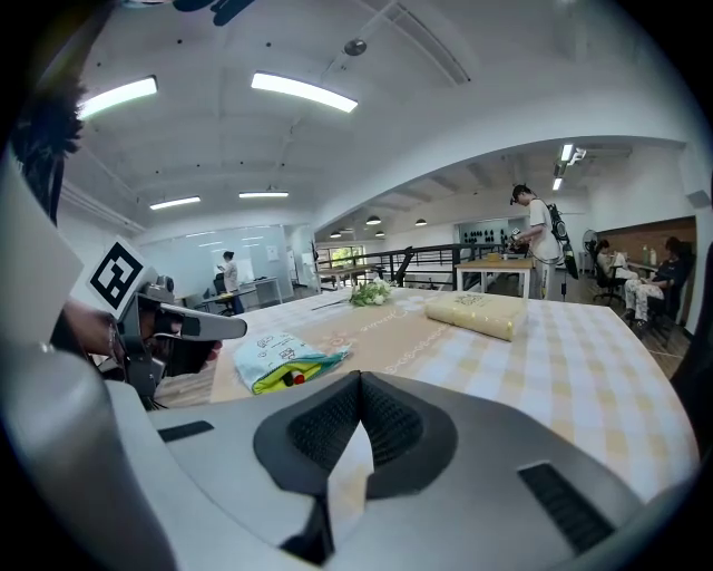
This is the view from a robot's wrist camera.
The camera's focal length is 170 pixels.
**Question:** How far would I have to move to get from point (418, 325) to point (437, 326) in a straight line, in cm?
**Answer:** 4.7 cm

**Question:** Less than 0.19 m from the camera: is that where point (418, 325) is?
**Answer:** Nope

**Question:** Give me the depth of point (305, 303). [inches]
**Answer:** 30.9 in

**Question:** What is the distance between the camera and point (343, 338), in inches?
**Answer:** 15.2 in

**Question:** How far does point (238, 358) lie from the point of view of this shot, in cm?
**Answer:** 29.1 cm

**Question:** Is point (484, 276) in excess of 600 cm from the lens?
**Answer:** Nope

